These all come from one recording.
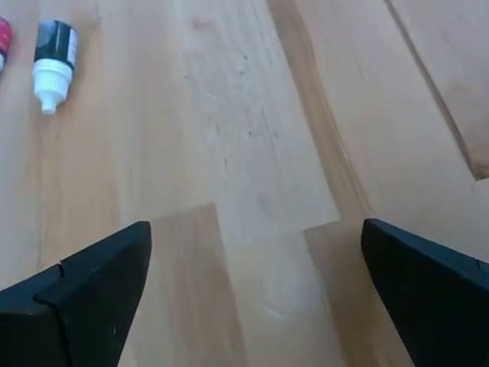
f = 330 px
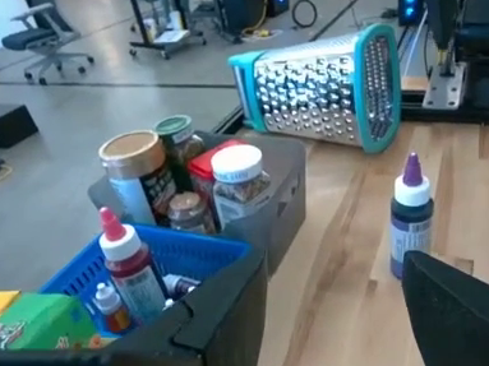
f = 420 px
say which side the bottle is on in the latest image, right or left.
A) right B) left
A) right

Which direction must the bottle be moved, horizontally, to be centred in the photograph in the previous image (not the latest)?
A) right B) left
A) right

